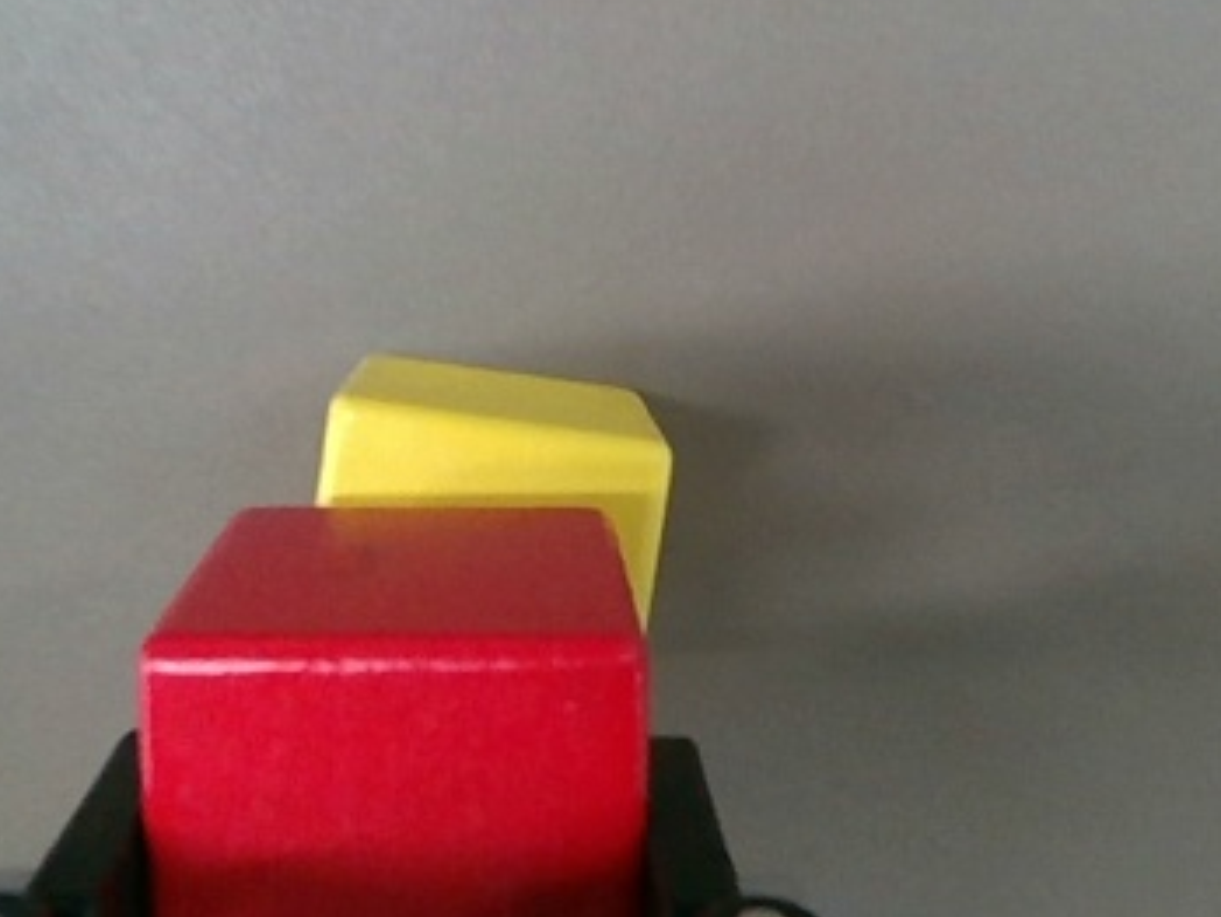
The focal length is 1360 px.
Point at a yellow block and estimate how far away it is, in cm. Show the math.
Location: (421, 435)
Edges: (337, 397), (663, 516)
Span in the image = sqrt((663 - 337)^2 + (516 - 397)^2) = 347 px
Real span: about 5.0 cm
Distance = focal length * real span / span in the image = 1360 * 5.0 / 347 = 19.6 cm
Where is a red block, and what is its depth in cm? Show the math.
Location: (397, 708)
Edges: (145, 805), (645, 805)
Span in the image = 645 - 145 = 500 px
Real span: about 4.9 cm
Distance = focal length * real span / span in the image = 1360 * 4.9 / 500 = 13.3 cm
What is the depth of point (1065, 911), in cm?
24.8
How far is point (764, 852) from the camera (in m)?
0.247
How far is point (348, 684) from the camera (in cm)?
13.2
